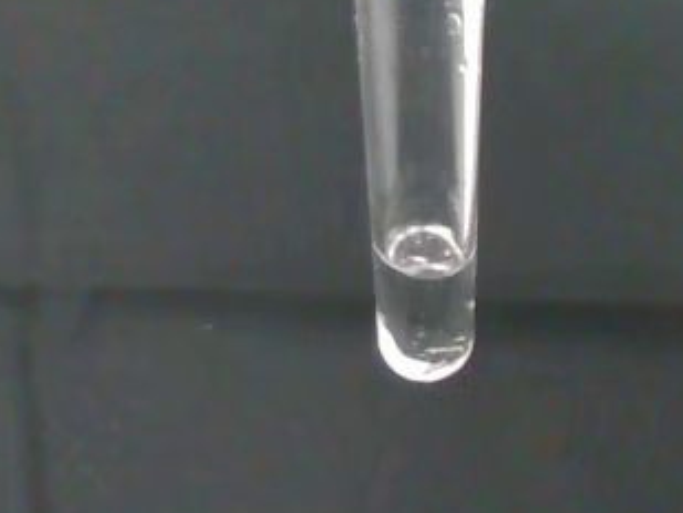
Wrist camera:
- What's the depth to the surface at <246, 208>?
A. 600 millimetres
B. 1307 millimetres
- A
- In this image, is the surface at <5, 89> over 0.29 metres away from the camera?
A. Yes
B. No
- A
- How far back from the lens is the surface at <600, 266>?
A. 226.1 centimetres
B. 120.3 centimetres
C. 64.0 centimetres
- C
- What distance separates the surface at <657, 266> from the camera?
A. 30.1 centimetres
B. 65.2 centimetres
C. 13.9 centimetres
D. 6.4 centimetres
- B
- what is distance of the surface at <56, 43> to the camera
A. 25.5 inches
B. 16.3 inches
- A
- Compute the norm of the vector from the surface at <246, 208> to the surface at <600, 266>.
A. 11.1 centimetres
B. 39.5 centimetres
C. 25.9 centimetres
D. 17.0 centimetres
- D
